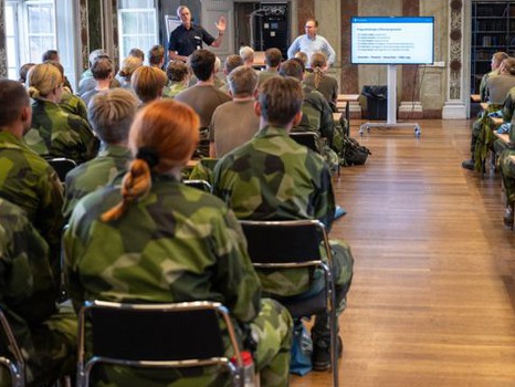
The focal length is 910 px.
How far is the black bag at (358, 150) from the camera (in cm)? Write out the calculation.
Endpoints: (351, 137), (351, 165)
True size ≈ 31.4 cm
Size in the image = 165 - 137 = 28 px
Depth = focal length * true size / size in the image = 910 * 31.4 / 28 = 1020.5 cm
